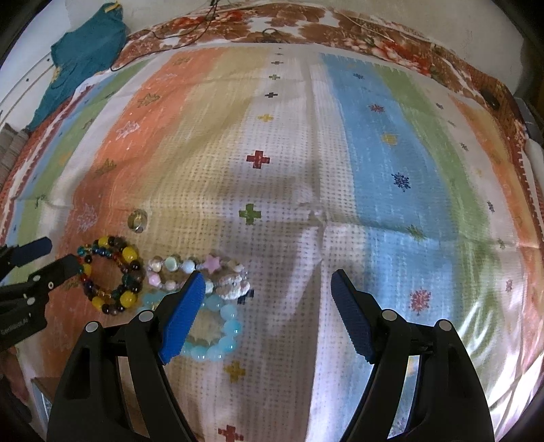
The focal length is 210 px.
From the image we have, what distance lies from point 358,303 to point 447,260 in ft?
0.429

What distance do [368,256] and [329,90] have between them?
0.222 meters

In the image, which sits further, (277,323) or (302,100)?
(302,100)

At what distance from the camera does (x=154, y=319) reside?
2.69 inches

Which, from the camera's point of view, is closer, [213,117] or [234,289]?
[234,289]

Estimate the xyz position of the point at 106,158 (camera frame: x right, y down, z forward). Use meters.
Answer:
(-0.202, -0.078, 0.188)

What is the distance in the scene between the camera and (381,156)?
0.595 feet

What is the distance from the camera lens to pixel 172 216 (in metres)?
0.153

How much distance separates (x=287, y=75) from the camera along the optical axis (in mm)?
247

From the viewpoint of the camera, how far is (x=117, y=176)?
175 millimetres

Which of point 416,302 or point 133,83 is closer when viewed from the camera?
point 416,302

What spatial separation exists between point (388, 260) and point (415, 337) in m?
0.081

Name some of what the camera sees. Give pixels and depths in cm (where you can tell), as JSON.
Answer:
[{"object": "small metal ring", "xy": [137, 219]}, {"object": "teal garment", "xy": [85, 51]}, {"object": "pastel pink-and-white bracelet", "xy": [190, 268]}, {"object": "multicoloured bracelet", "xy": [111, 273]}, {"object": "striped cloth", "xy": [374, 153], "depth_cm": 18.2}, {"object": "light blue bracelet", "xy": [217, 326]}]

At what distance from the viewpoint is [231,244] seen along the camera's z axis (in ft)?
0.471

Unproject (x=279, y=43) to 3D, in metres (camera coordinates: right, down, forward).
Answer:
(0.018, -0.388, 0.329)

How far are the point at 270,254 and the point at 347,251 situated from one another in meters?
0.053

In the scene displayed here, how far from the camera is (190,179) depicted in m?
0.166

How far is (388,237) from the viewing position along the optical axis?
0.141 metres
